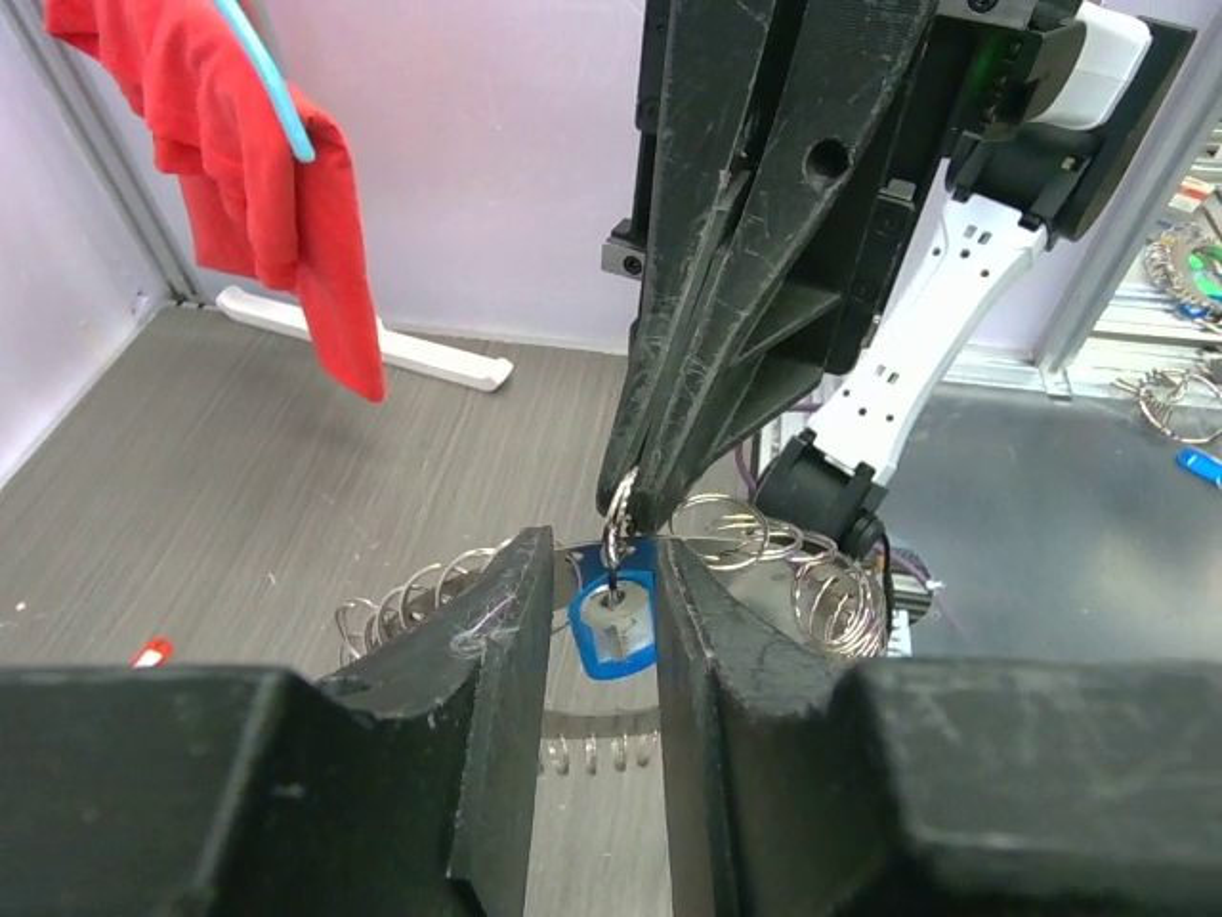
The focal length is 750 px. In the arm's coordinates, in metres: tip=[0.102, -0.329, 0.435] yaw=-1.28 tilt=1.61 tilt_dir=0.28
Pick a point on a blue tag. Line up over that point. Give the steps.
Blue tag: pixel (638, 650)
Spot straight below the gripper: (602, 579)
Gap right in the image ≈ 0.007 m
Gap up in the image ≈ -0.006 m
Image right, in the arm's axes = (cos(yaw), sin(yaw)) = (cos(-1.28), sin(-1.28)) = (0.287, -0.958)
Image up, in the arm's axes = (-sin(yaw), cos(yaw)) = (0.958, 0.287)
Move = gap right · image right + gap up · image up = 0.007 · (0.287, -0.958) + (-0.006) · (0.958, 0.287) = (-0.004, -0.008) m
Goal = tip + move = (0.102, -0.329) + (-0.004, -0.008) = (0.098, -0.337) m
Length of the move = √((-0.004)² + (-0.008)²) = 0.009 m
Lined up before moving (within 0.02 m)? 0.009 < 0.02, so yes
